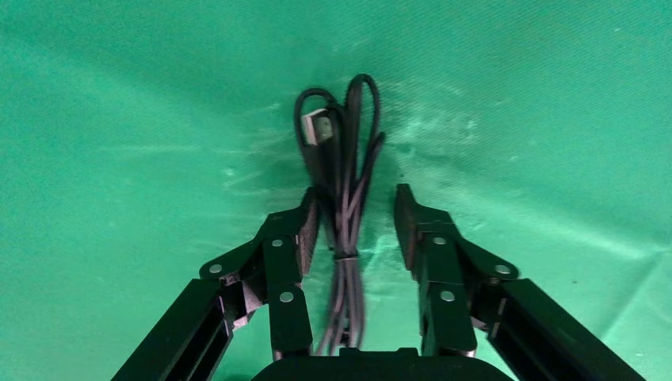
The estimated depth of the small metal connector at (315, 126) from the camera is 5.6 in.
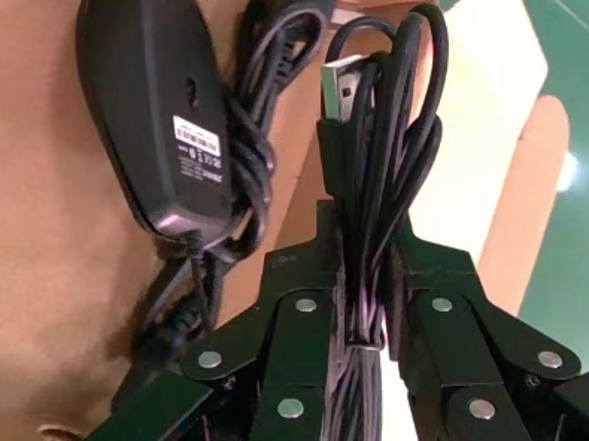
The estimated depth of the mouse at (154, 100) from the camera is 8.5 in.
